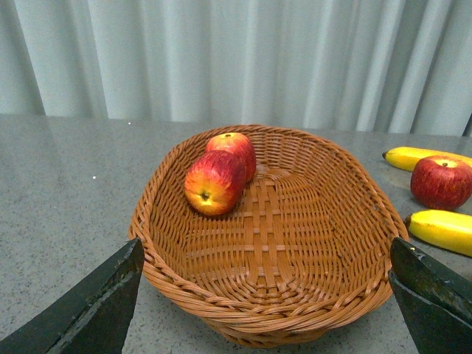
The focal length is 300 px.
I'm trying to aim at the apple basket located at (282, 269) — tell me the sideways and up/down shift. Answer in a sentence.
You point straight at the apple basket after moving 3.5cm right and 13.8cm down.
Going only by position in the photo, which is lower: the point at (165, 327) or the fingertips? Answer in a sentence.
The point at (165, 327) is lower in the photo.
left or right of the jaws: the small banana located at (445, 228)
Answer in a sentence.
To line up with the small banana located at (445, 228), the gripper must shift right.
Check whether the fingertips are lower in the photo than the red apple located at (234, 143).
Yes.
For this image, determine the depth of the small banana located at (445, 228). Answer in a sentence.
The distance from the camera to the small banana located at (445, 228) is 31.3cm.
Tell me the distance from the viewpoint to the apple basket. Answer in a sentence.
Looking through the camera, the apple basket is about 27.3cm away.
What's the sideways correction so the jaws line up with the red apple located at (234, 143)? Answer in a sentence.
The left-right offset of the red apple located at (234, 143) with respect to the end effector is 0.9cm left.
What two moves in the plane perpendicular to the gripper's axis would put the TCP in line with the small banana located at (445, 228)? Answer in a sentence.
To line the gripper up with the small banana located at (445, 228) in its own frame, it should move 21.6cm right and 13.2cm down.
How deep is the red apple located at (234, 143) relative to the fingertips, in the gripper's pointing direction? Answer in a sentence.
Looking down the gripper's axis, the fingertips are behind the red apple located at (234, 143) by 26.5cm.
